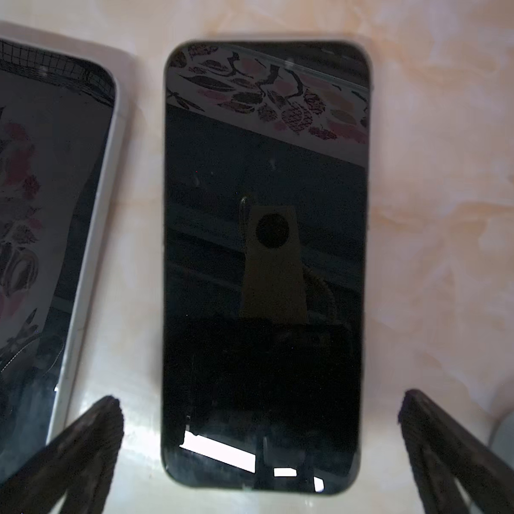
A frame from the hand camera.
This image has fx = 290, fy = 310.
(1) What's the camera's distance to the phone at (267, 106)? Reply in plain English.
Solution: Seen from the camera, the phone at (267, 106) lies at a depth of 98 mm.
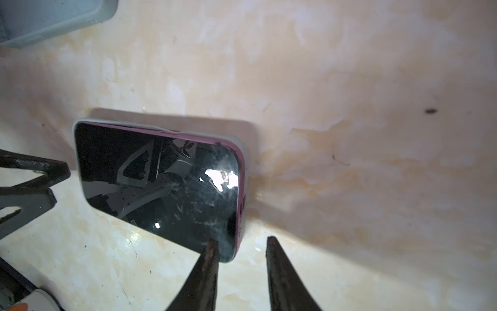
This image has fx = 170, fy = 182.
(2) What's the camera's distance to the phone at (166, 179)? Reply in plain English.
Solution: Seen from the camera, the phone at (166, 179) lies at a depth of 112 mm.
